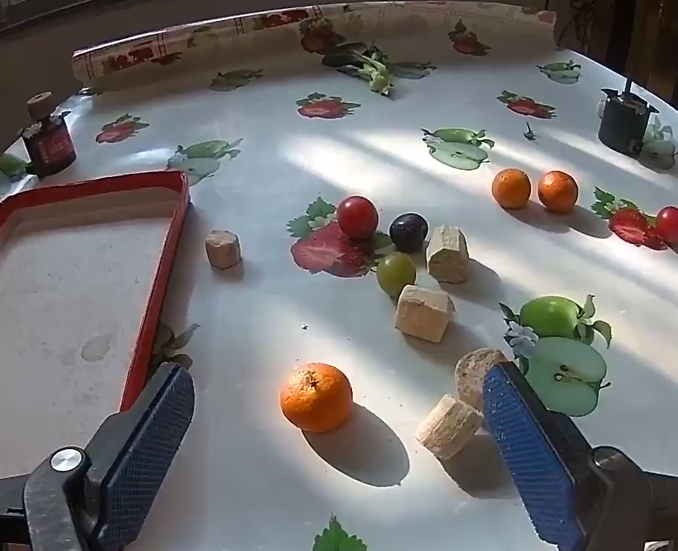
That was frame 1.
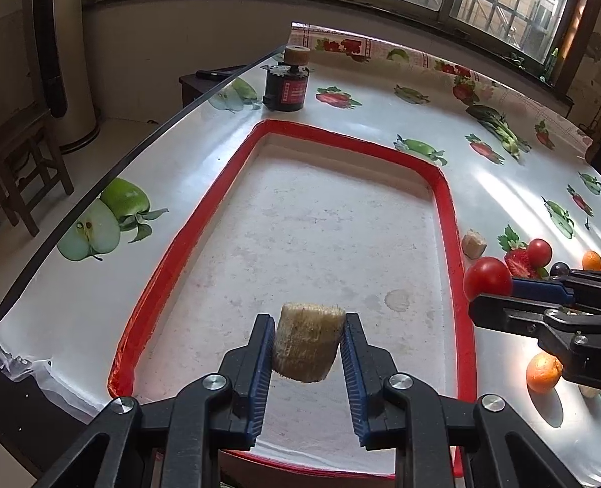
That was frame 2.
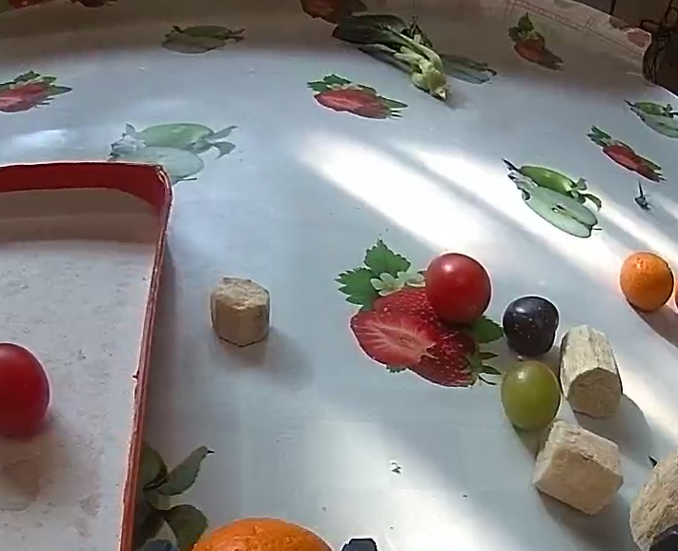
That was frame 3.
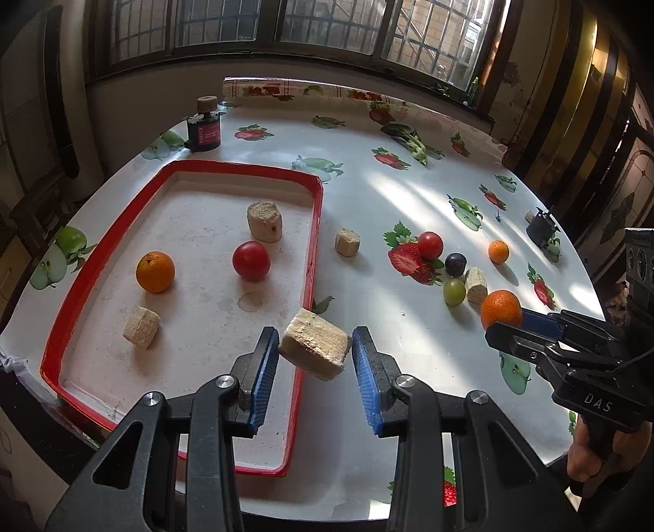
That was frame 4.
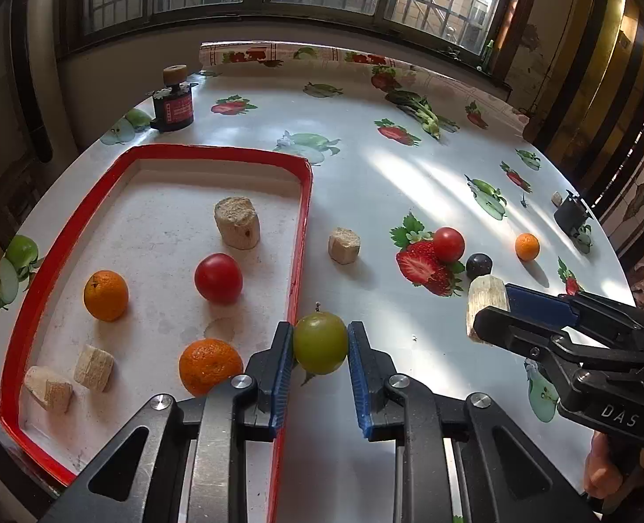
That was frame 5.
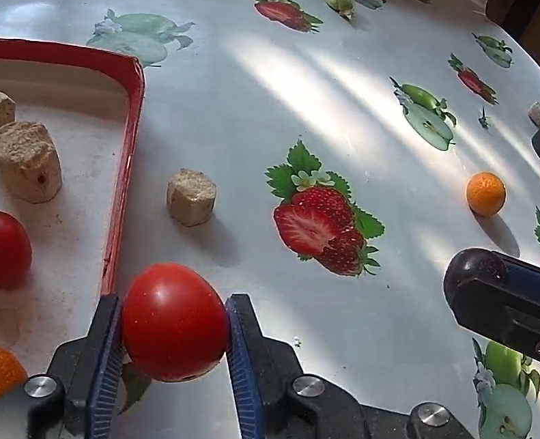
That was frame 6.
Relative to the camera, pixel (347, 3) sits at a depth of 43.1 cm.
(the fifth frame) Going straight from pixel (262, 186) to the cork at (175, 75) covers 21.2 cm.
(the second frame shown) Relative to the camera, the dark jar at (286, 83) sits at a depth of 37.1 cm.
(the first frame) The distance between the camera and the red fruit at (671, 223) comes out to 29.6 cm.
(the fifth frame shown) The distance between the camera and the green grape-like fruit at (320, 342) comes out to 10.9 cm.
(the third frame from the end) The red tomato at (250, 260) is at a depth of 19.9 cm.
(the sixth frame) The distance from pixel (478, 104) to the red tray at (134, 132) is 41.0 cm.
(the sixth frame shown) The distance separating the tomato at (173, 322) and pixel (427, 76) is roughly 42.1 cm.
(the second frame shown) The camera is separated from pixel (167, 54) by 135.0 cm.
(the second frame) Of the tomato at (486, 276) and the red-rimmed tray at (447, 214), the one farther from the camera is the red-rimmed tray.
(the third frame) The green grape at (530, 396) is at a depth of 22.1 cm.
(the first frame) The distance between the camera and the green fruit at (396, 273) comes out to 27.4 cm.
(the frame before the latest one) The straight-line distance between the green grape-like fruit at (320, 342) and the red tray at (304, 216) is 11.5 cm.
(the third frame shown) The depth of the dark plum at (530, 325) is 25.7 cm.
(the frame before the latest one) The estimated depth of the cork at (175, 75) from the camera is 25.1 cm.
